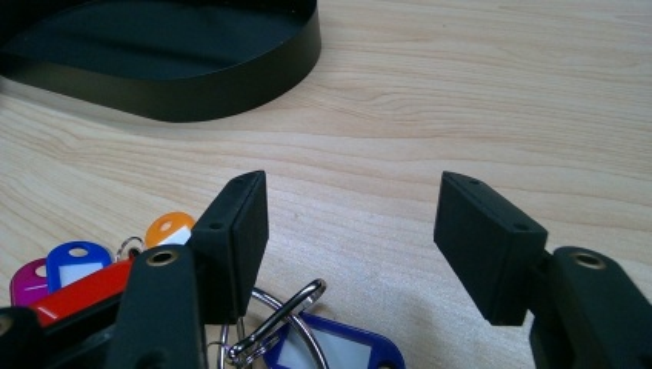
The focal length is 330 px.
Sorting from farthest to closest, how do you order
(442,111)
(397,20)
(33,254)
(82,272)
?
(397,20), (442,111), (33,254), (82,272)

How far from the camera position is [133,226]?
0.155 m

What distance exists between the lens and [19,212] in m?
0.166

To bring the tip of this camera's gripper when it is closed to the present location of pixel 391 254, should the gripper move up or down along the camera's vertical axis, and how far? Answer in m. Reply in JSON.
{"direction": "down", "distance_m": 0.020}

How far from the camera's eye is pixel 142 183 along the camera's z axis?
17.1 centimetres

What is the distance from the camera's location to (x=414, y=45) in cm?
23.3

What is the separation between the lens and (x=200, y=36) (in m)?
0.269

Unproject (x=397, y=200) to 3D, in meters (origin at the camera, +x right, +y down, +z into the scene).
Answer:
(0.033, 0.007, 0.151)

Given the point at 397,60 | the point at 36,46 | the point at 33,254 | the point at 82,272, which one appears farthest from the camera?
the point at 36,46

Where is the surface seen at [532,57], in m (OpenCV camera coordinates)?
(0.133, -0.082, 0.212)

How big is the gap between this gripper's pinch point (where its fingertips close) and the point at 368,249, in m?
0.032

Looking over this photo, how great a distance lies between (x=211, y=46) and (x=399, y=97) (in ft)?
0.502

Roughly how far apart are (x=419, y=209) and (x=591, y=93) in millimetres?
131

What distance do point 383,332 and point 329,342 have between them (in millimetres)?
20

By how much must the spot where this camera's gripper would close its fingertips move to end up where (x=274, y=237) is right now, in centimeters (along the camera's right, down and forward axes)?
(-3.1, 1.4, 3.2)

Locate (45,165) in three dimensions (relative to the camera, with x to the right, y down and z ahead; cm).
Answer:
(-15.8, -1.1, 18.7)

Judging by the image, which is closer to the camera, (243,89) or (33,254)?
(33,254)

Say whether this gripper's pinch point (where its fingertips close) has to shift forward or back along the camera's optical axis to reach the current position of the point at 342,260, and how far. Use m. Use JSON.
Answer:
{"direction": "forward", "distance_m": 0.023}

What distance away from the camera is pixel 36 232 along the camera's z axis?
0.516 ft

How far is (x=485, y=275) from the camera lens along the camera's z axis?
0.078 metres

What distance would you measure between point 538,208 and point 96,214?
0.204 meters

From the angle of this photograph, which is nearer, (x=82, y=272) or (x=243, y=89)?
(x=82, y=272)

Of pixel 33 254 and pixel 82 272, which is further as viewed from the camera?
pixel 33 254

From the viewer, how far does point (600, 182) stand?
0.486 feet

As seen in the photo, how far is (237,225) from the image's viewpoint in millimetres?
74

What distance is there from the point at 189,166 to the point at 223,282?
4.66 inches

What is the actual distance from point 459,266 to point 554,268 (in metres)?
0.026
